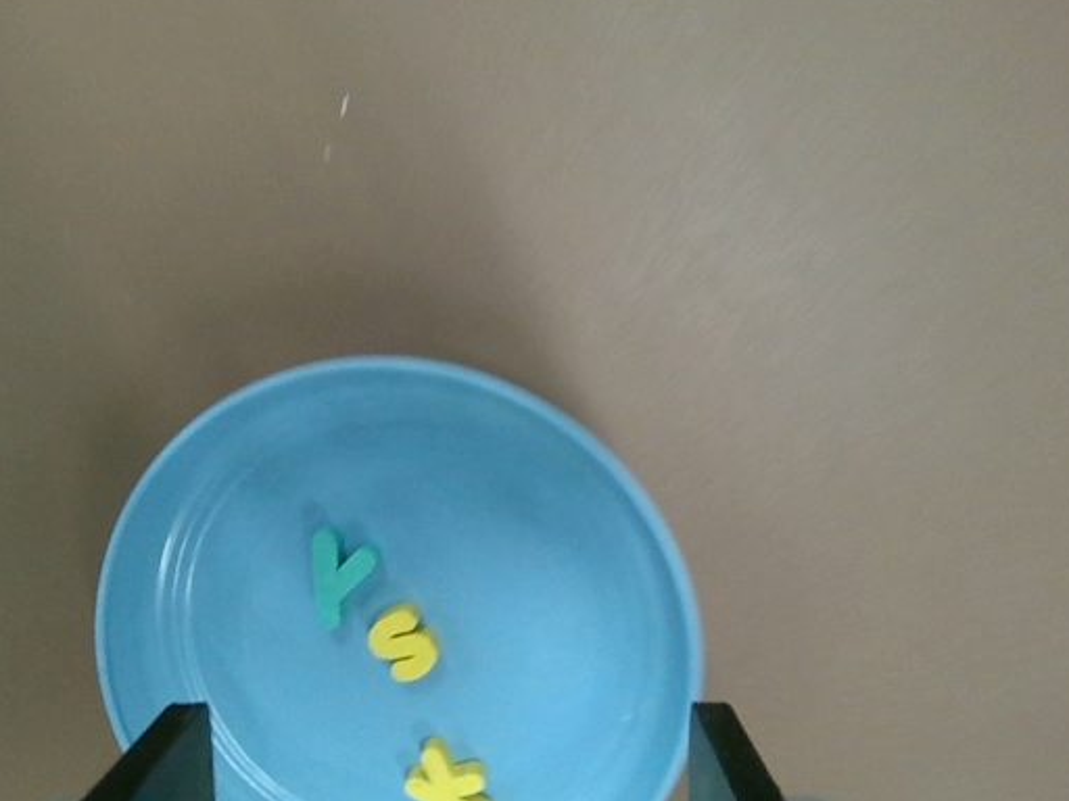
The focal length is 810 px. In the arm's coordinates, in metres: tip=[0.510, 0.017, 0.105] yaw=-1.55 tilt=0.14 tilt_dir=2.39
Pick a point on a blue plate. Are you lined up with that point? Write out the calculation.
Blue plate: pixel (508, 524)
Where the gripper would land: (506, 533)
Error right in the image ~ 0.000 m
Error up in the image ~ 0.003 m
Image right, in the arm's axes = (cos(yaw), sin(yaw)) = (cos(-1.55), sin(-1.55)) = (0.021, -1.000)
Image up, in the arm's axes = (-sin(yaw), cos(yaw)) = (1.000, 0.021)
Move = error right * image right + error up * image up = 0.000 * (0.021, -1.000) + 0.003 * (1.000, 0.021) = (0.003, 0.000) m
New position = tip + move = (0.510, 0.017) + (0.003, 0.000) = (0.513, 0.017) m
Length of the move = sqrt(0.003**2 + 0.000**2) = 0.003 m
Lined up (within 0.02 m)? 0.003 < 0.02, so yes
